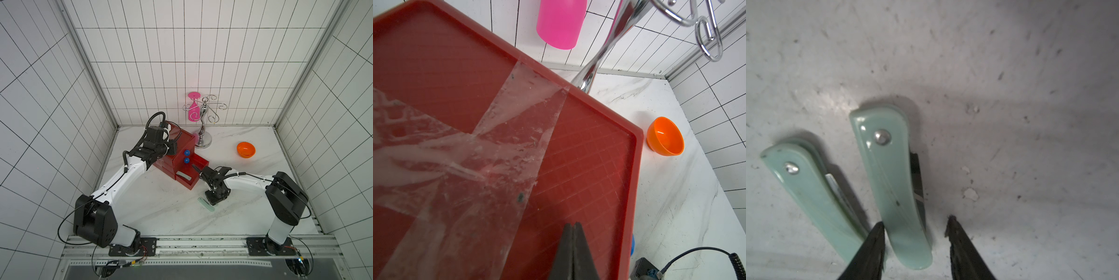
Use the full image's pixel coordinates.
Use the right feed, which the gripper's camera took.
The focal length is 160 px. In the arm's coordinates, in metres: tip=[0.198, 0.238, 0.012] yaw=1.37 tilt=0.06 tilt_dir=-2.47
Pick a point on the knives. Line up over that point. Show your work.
Knives: pixel (889, 174)
Spot straight below the gripper: (918, 231)
Gap right in the picture ≈ -0.013 m
Gap up in the picture ≈ 0.041 m
Picture right, in the arm's axes = (cos(yaw), sin(yaw)) = (cos(1.37), sin(1.37)) = (0.199, 0.980)
Picture up, in the arm's axes = (-sin(yaw), cos(yaw)) = (-0.980, 0.199)
Move = gap right × picture right + gap up × picture up = -0.013 × (0.199, 0.980) + 0.041 × (-0.980, 0.199) = (-0.043, -0.005) m
New position = tip + move = (0.198, 0.238) + (-0.043, -0.005) = (0.155, 0.233) m
Length of the move = √((-0.043)² + (-0.005)²) = 0.043 m
Already lined up (within 0.02 m)? 0.043 ≥ 0.02, so no
